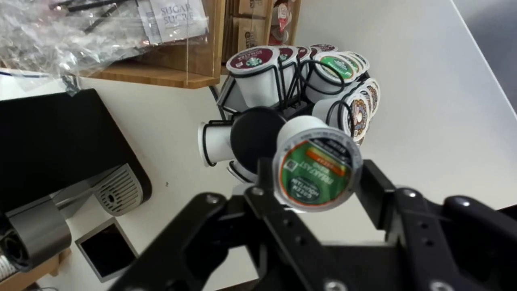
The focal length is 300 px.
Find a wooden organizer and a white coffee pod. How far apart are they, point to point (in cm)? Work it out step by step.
Wooden organizer: at (194, 79), depth: about 33.5 cm
White coffee pod: at (315, 167), depth: about 16.0 cm
Offset across the image: about 13.7 cm
Depth offset = 33.5 - 16.0 = 17.5 cm
Total distance = sqrt(offset across the image^2 + depth offset^2) = sqrt(13.7^2 + 17.5^2) = 22.2 cm
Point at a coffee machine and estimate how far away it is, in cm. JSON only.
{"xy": [61, 138], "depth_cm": 67.1}
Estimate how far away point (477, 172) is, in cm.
50.1
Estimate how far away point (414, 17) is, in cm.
48.5
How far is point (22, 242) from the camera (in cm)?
59.5
